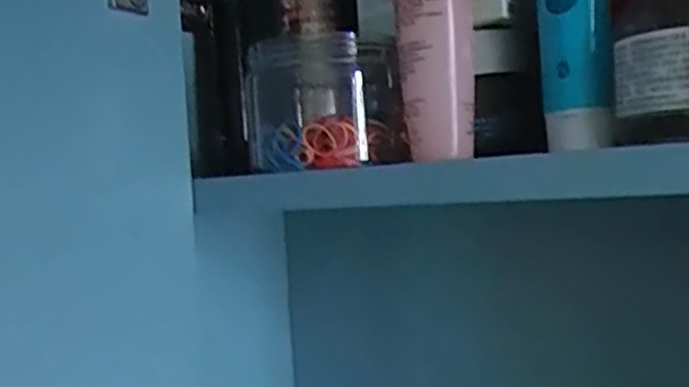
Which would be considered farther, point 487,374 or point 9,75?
point 487,374

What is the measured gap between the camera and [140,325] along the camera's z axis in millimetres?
371

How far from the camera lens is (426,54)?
29.7 centimetres

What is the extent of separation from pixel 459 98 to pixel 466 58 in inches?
0.69

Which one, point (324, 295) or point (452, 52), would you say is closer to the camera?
point (452, 52)

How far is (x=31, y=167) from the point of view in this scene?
0.309m

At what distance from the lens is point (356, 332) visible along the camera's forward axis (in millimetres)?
518

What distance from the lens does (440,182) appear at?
0.281 metres

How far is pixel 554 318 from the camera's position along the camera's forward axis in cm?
59.6

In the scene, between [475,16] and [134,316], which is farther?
[134,316]

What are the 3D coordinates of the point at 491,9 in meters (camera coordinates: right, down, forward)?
(0.065, -0.081, 0.311)

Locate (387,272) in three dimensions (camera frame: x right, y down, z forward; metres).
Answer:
(0.032, 0.059, 0.525)

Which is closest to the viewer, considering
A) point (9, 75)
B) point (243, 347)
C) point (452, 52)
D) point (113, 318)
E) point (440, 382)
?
point (9, 75)

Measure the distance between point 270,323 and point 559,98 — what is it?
0.230 metres

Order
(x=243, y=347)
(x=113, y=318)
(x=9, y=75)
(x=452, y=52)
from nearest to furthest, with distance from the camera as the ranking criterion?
(x=9, y=75), (x=452, y=52), (x=113, y=318), (x=243, y=347)

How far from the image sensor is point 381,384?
0.538m

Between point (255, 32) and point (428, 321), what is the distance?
10.58 inches

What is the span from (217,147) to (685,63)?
234 millimetres

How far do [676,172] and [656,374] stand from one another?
0.428m

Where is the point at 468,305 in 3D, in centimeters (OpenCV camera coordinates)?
(10.0, 9.0, 56.9)

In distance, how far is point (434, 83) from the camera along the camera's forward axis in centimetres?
30.0

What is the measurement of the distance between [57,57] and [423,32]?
15.1cm

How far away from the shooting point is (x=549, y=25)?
0.988ft
